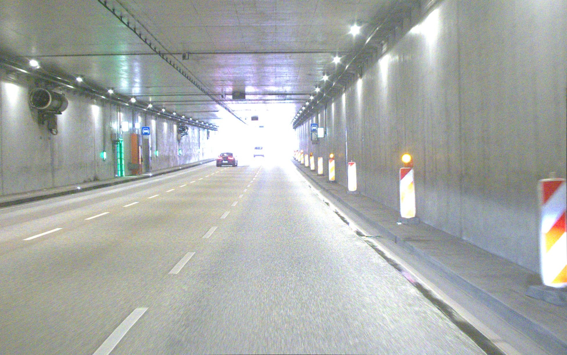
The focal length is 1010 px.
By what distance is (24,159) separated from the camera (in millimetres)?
36632

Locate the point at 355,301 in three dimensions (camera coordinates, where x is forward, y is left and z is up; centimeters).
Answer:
(1094, -80, -137)

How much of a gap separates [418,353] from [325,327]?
137 cm

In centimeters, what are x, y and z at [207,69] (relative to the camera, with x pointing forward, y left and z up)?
(4304, 316, 440)

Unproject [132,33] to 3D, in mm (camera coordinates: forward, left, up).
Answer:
(30198, 4443, 4163)

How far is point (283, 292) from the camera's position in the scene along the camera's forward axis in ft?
37.6

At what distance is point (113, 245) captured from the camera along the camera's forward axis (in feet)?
56.0

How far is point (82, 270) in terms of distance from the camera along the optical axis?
1335cm

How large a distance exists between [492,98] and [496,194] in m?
1.40

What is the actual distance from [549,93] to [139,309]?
5.30 metres

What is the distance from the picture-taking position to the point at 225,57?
1485 inches

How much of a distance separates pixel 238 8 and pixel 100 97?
28152mm

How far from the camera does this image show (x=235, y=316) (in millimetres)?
9722

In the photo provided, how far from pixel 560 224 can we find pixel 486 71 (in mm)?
5848

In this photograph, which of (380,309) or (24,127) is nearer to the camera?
(380,309)

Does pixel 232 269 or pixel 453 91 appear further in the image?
pixel 453 91

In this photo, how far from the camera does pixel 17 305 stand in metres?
10.2

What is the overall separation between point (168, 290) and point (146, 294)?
1.32ft

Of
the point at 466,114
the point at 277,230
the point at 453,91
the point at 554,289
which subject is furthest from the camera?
the point at 277,230

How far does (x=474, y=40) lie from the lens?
16217 millimetres

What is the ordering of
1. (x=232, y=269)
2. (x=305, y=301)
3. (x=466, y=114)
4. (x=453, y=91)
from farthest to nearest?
1. (x=453, y=91)
2. (x=466, y=114)
3. (x=232, y=269)
4. (x=305, y=301)

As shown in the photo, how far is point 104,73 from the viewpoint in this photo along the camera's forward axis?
1779 inches
